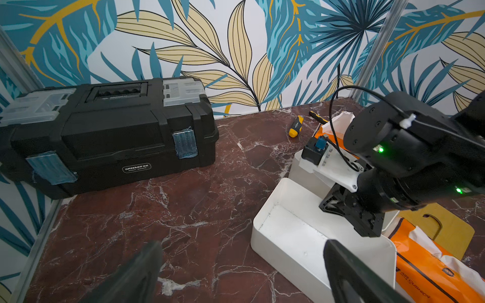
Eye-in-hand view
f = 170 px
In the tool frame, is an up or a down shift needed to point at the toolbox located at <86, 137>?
down
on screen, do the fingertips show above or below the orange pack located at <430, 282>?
above
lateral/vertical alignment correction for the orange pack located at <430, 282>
right: 0.302m and down: 0.211m
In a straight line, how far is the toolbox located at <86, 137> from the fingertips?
about 0.384m
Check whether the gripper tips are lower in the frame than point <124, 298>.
no
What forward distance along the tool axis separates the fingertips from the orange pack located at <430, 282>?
about 0.091m
